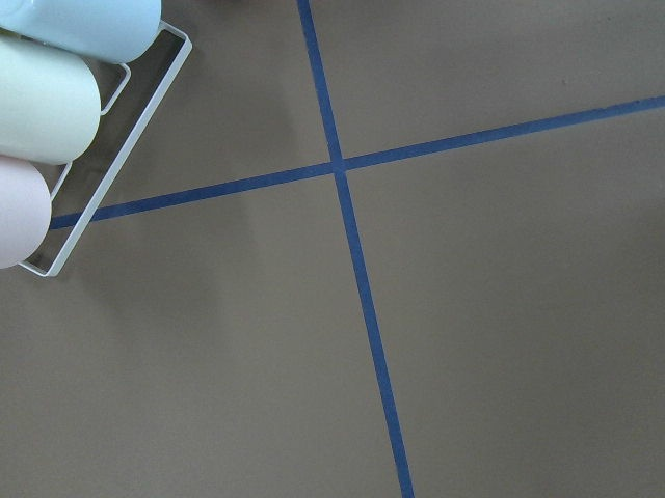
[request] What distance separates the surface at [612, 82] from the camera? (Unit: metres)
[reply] 0.416 meters
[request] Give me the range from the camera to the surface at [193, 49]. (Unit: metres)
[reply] 0.406 meters
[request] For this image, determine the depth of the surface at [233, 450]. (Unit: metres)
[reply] 0.393 meters
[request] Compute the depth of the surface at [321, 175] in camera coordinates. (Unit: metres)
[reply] 0.405 meters
